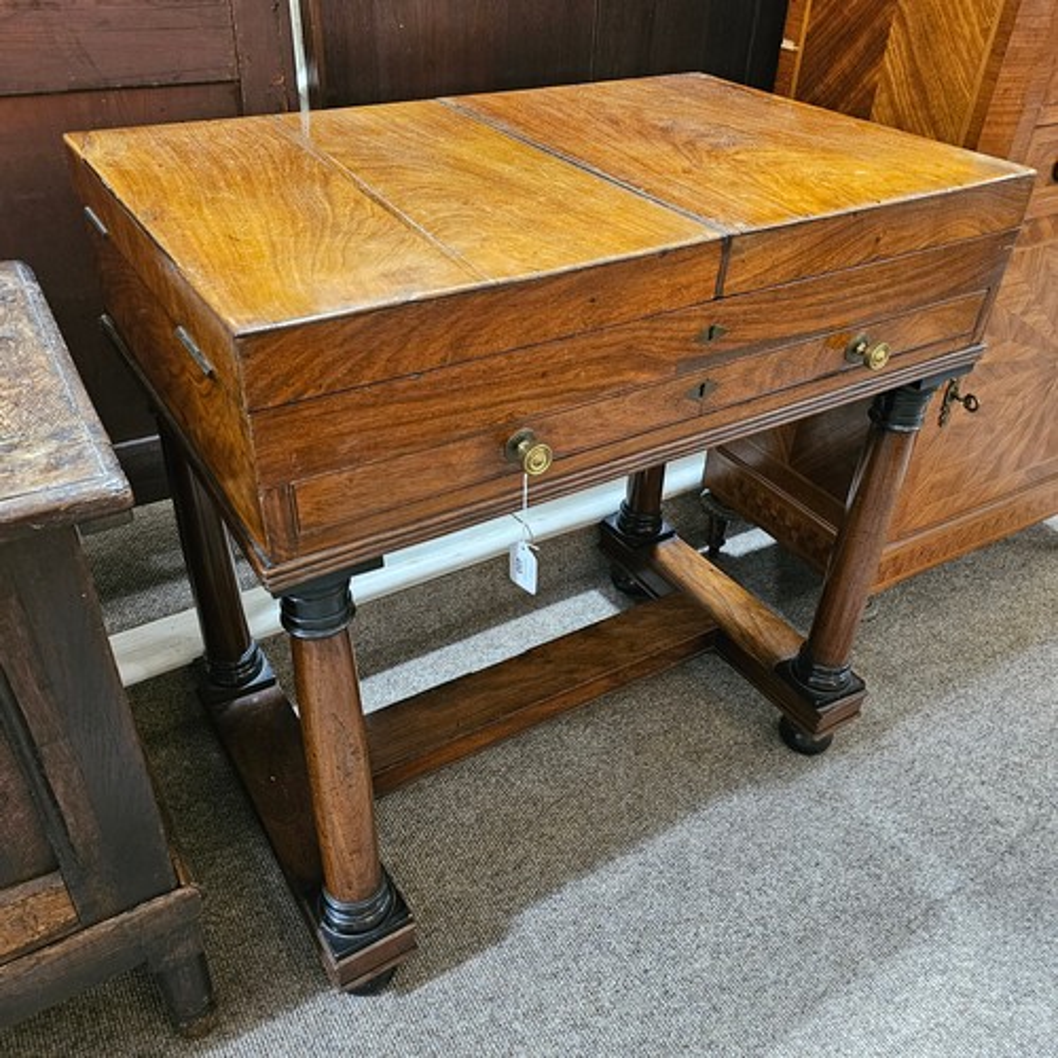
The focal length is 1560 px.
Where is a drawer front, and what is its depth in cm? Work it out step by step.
Location: (610, 432)
Edges: (299, 527), (978, 318)
Apparent size = √((978 − 299)² + (527 − 318)²) = 710 px
Physical size ≈ 72.5 cm
Depth = focal length × physical size / apparent size = 1560 × 72.5 / 710 = 159.3 cm
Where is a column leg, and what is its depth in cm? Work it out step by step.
Location: (341, 790)
Edges: (312, 582), (371, 989)
Apparent size = √((371 − 312)² + (989 − 582)²) = 411 px
Physical size ≈ 44.9 cm
Depth = focal length × physical size / apparent size = 1560 × 44.9 / 411 = 170.4 cm
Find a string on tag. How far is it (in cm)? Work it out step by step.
Location: (523, 549)
Edges: (523, 475), (523, 589)
Apparent size = 589 − 475 = 114 px
Physical size ≈ 12.0 cm
Depth = focal length × physical size / apparent size = 1560 × 12.0 / 114 = 164.2 cm
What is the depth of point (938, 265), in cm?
174.8
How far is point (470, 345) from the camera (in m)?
1.45
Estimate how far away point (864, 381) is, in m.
1.78
